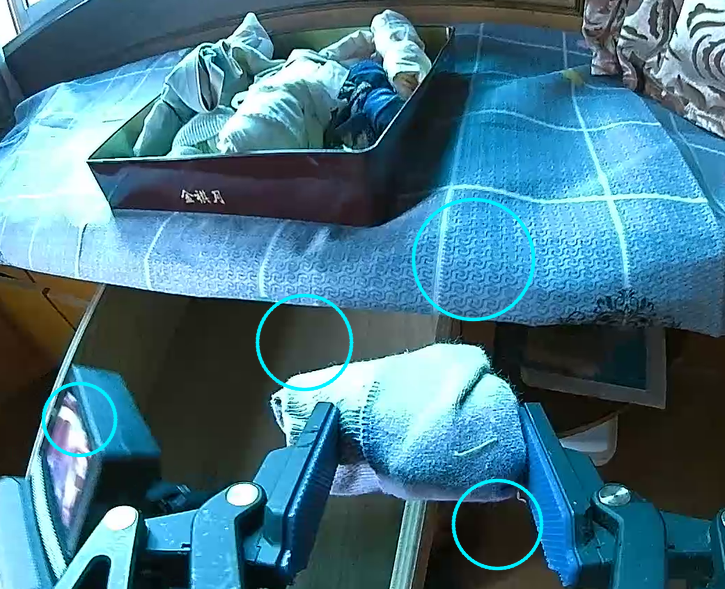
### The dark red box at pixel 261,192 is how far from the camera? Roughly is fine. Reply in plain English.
From where the picture was taken, the dark red box at pixel 261,192 is about 11 inches away.

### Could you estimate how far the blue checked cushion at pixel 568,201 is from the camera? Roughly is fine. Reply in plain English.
The range from the camera to the blue checked cushion at pixel 568,201 is 10 inches.

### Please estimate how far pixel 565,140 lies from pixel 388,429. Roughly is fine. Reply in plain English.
The segment joining pixel 565,140 and pixel 388,429 has a length of 12 inches.

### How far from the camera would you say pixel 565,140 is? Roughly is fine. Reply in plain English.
Pixel 565,140 has a depth from the camera of 12 inches.

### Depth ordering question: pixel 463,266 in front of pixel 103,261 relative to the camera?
Yep.

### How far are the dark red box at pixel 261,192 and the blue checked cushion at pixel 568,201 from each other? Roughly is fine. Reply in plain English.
The blue checked cushion at pixel 568,201 lies at a distance from the dark red box at pixel 261,192 of about 8 inches.

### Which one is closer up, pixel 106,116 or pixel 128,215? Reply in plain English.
Of pixel 106,116 and pixel 128,215, the shallower in depth is pixel 128,215.

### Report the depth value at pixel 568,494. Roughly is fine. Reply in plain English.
In camera coordinates, pixel 568,494 has a depth of 3 inches.

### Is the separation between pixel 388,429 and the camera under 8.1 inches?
Yep.

